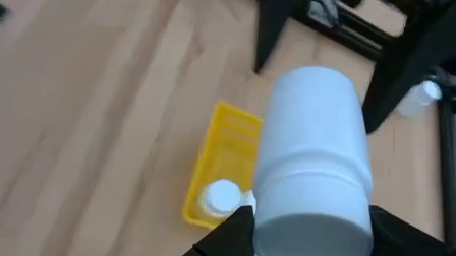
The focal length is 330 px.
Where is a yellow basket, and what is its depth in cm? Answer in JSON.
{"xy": [229, 147], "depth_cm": 45.1}
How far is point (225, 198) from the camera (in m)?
0.347
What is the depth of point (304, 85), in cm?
11.9
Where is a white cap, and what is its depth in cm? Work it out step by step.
Position in the image: (220, 200)
Edges: (206, 213), (235, 184)
Apparent span = √((235 - 206)² + (213 - 184)²) = 41 px
Real span ≈ 4.3 cm
Distance = focal length · real span / apparent span = 330 · 4.3 / 41 = 34.6 cm
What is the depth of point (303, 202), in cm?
8.6
